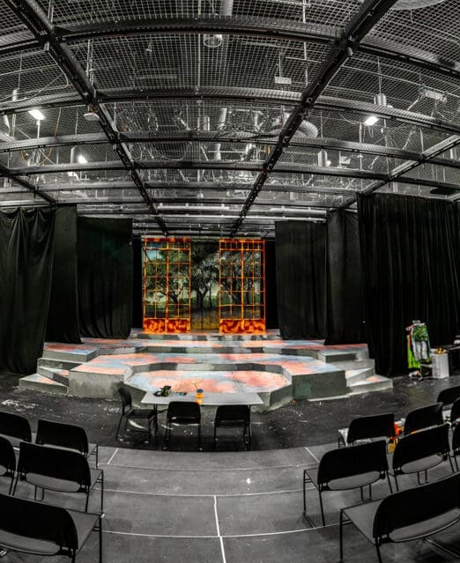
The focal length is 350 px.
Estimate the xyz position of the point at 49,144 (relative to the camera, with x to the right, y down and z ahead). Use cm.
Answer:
(-312, -236, 603)

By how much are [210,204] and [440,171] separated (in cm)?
610

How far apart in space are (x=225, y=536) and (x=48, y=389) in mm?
5840

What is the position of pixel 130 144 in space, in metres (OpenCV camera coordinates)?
(-1.99, -2.72, 7.08)

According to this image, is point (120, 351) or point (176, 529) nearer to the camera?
point (176, 529)

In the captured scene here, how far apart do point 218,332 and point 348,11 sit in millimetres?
11058

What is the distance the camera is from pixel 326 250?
11.5 metres

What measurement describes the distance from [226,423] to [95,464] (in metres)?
1.66

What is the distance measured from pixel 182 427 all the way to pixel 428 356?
6.58 meters

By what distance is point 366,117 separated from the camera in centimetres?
618

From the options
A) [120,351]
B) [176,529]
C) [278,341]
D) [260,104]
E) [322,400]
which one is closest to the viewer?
[176,529]

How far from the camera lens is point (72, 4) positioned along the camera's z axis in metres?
4.00

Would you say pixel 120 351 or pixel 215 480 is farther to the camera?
pixel 120 351

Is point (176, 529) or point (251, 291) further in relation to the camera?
point (251, 291)

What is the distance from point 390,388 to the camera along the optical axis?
7861mm

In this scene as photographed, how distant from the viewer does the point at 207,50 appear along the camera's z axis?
482 cm

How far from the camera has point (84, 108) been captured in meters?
5.98

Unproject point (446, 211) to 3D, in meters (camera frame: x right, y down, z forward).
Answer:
(6.13, -1.95, 10.59)

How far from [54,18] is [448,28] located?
4757 millimetres

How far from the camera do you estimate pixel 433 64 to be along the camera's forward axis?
14.9 feet

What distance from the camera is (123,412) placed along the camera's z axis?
4.68 metres

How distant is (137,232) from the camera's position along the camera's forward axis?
14479mm

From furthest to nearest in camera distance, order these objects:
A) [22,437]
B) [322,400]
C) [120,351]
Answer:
[120,351], [322,400], [22,437]
